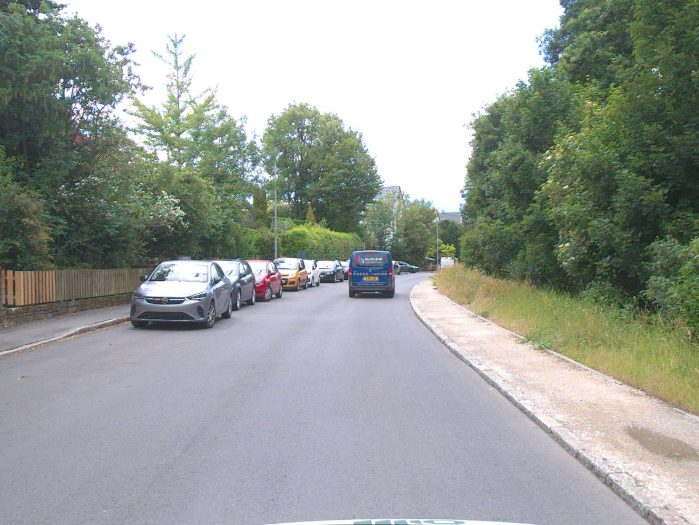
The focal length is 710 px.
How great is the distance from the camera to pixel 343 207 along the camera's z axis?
242 ft

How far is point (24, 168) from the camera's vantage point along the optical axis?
19135 millimetres

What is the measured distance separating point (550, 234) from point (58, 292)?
14.6m

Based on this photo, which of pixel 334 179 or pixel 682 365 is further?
pixel 334 179

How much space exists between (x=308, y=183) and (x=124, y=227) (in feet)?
181

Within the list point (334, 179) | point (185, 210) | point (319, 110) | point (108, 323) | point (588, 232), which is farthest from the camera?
point (319, 110)

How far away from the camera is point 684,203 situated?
1495 centimetres

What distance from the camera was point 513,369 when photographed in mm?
9714

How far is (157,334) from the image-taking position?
47.4 ft

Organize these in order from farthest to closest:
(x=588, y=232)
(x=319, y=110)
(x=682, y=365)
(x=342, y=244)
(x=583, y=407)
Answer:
(x=319, y=110) > (x=342, y=244) > (x=588, y=232) > (x=682, y=365) > (x=583, y=407)

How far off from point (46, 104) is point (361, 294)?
659 inches

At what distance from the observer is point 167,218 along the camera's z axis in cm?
2412

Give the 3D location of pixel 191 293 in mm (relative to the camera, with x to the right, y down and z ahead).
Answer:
(-3366, 630, 15194)

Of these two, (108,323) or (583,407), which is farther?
(108,323)

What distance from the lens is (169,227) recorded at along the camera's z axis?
2807cm

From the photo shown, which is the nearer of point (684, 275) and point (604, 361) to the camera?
point (604, 361)

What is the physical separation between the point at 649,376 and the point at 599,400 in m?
0.90

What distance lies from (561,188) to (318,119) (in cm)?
6019

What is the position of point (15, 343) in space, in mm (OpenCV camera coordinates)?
(-5829, 1343, 12539)

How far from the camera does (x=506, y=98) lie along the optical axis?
23367 millimetres

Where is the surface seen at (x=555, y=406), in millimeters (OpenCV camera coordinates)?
(2117, 1403, 7178)

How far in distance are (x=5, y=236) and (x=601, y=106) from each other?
16.6 meters

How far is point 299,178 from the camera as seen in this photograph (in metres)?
78.4
